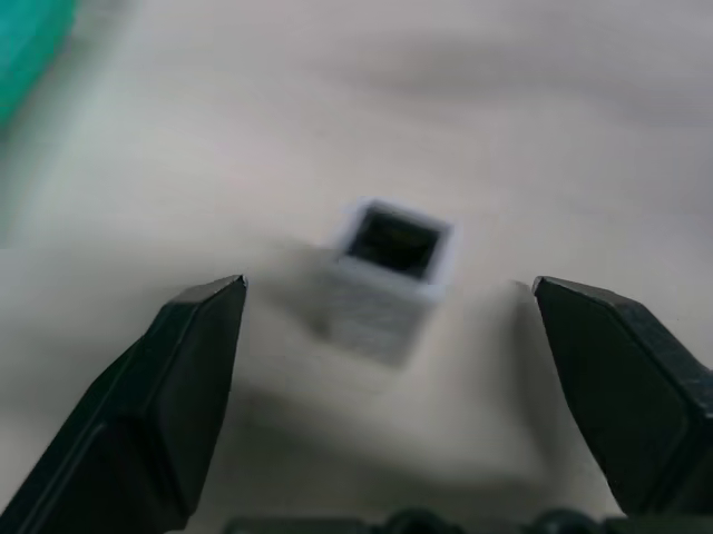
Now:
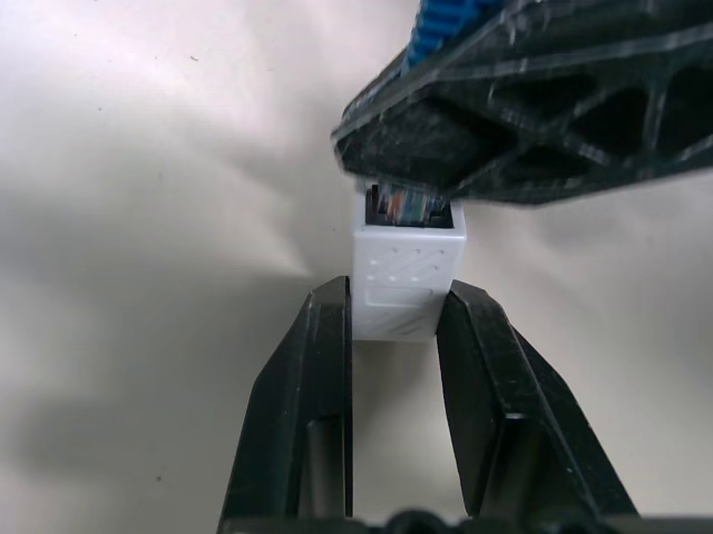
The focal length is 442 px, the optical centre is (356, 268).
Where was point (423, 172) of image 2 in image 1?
moved
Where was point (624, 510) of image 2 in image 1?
on the gripper
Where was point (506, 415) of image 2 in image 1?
on the gripper
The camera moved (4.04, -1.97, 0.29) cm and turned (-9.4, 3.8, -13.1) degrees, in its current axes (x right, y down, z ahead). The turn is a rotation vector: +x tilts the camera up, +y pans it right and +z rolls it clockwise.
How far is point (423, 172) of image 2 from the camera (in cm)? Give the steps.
Same point in image 1: it moved, so can't triangulate
Estimated depth ~ 6.8 cm
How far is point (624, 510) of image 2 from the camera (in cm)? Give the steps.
Same point in image 1: it moves with the camera, so can't triangulate
Estimated depth ~ 5.5 cm
